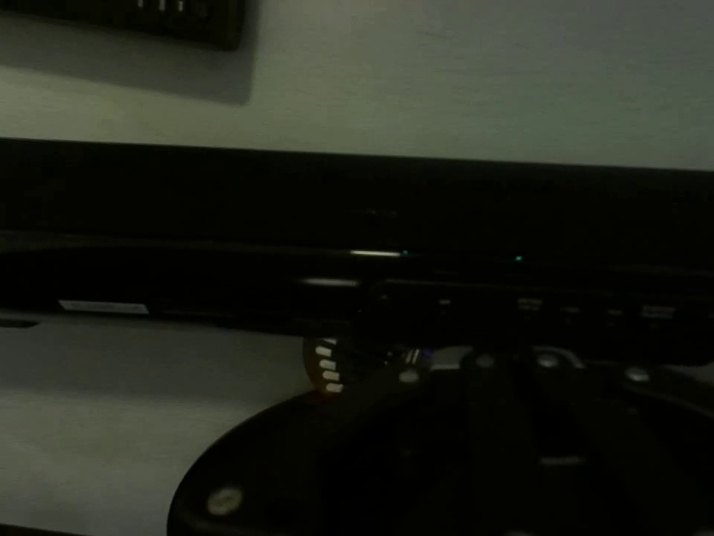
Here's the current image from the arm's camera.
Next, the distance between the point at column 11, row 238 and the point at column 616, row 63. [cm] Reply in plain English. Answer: The direct distance between the point at column 11, row 238 and the point at column 616, row 63 works out to 24.0 cm.
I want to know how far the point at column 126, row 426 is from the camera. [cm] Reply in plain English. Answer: Measured from the camera, the point at column 126, row 426 is 28.8 cm away.
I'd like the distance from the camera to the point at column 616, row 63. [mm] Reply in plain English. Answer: In this image, the depth of the point at column 616, row 63 is roughly 227 mm.
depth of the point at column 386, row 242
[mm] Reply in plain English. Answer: The z-distance from the camera to the point at column 386, row 242 is 174 mm.
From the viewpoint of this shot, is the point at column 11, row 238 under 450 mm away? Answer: yes
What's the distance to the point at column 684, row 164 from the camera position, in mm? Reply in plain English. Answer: Along the camera's viewing axis, the point at column 684, row 164 is 231 mm out.
